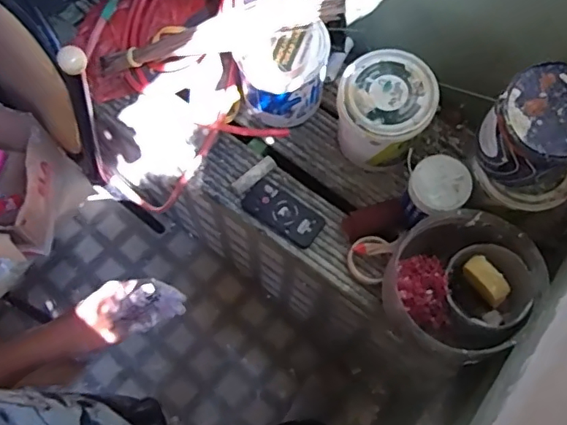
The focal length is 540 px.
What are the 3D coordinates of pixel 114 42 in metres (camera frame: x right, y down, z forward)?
(-0.390, -0.392, 1.249)

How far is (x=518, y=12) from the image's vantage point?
897 millimetres

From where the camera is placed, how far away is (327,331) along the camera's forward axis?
1536mm

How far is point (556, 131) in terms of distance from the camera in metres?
0.780

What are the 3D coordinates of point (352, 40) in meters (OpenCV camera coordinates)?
(0.145, -0.362, 1.139)

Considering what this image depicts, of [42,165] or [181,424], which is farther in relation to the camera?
[181,424]

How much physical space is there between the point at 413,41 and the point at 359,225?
385 millimetres

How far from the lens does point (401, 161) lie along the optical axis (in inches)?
44.40

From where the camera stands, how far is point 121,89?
1.205 m

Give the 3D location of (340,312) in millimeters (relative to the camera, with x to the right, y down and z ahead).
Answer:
(132, 233, 1266)

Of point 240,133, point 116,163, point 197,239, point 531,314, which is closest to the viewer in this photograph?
point 531,314

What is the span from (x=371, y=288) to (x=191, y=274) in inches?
27.96

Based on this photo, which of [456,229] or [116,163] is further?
[116,163]

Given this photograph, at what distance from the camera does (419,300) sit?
93.0 cm

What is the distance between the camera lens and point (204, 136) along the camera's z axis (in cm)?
113.5

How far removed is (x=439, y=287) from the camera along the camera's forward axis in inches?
36.21

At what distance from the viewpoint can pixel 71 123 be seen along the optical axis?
3.635ft

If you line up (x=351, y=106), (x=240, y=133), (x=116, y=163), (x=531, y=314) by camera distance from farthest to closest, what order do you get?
(x=116, y=163) > (x=240, y=133) > (x=351, y=106) > (x=531, y=314)

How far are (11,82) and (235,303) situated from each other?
0.848 m

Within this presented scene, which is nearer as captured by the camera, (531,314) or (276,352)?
(531,314)

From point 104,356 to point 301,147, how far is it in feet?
2.715

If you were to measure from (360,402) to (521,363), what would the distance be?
768mm

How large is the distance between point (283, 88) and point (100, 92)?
46.6 centimetres
